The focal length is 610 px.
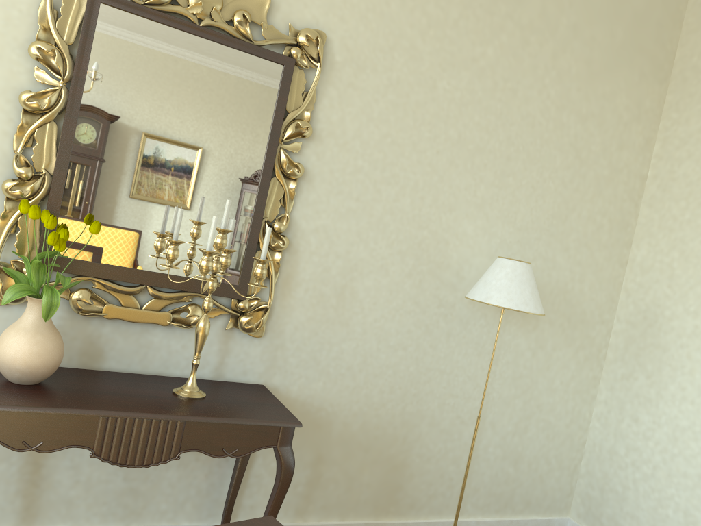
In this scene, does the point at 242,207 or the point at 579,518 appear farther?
the point at 579,518

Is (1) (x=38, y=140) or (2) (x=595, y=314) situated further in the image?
(2) (x=595, y=314)

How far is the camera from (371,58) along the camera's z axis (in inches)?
109

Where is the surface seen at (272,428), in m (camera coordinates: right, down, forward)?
(-0.28, 0.61, 2.22)

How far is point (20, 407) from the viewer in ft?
6.06

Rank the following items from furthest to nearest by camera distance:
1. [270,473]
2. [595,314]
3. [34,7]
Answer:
[595,314]
[270,473]
[34,7]

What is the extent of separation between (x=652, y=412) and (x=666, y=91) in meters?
1.89

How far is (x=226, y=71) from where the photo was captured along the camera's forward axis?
2458mm

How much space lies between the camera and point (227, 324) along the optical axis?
2.63m

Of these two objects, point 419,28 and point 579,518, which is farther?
point 579,518

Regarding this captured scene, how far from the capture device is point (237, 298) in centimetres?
259

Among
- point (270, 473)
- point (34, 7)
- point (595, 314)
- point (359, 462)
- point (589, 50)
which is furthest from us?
point (595, 314)

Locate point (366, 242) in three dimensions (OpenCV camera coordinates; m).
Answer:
(0.08, -0.10, 2.89)

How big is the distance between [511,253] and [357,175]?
1014mm

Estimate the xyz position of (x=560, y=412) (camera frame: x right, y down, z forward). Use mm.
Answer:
(1240, 884, 3586)

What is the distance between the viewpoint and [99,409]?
196 centimetres

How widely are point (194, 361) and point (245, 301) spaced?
1.28 ft

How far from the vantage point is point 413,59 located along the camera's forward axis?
9.43 feet

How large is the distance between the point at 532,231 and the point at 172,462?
2.16 m

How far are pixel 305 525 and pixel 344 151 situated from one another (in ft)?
5.86

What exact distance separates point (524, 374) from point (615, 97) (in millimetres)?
1656

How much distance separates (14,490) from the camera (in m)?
2.36

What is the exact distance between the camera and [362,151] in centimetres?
282
